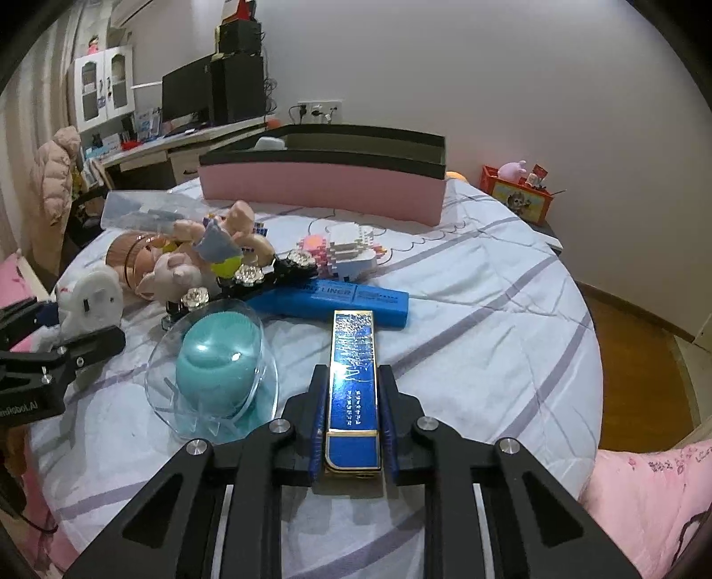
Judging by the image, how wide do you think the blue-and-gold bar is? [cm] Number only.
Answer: 1.8
